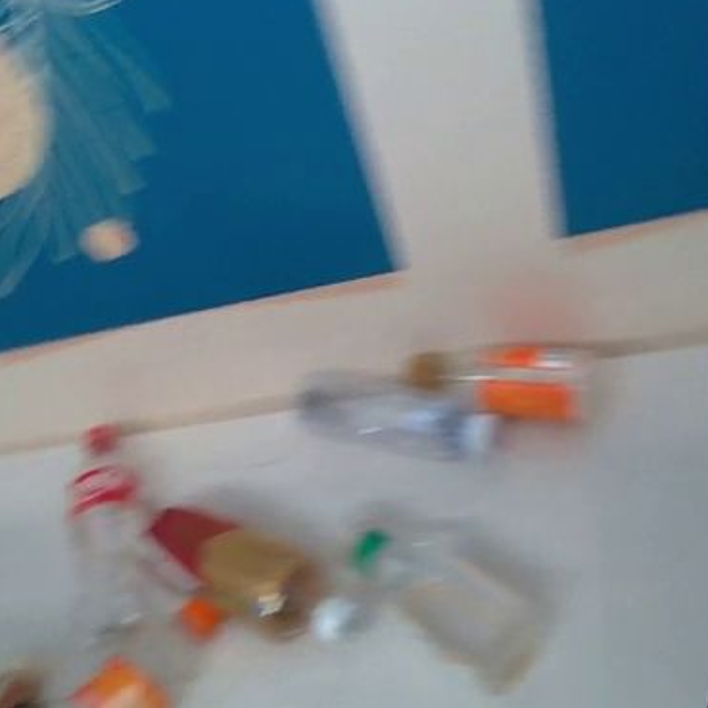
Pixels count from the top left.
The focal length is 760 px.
Operator: I'm about to grab the bottle located at column 371, row 409. How wide is it?
Robot: 56 mm
Operator: Find the distance between the bottle located at column 371, row 409 and the camera.
Robot: 645 mm
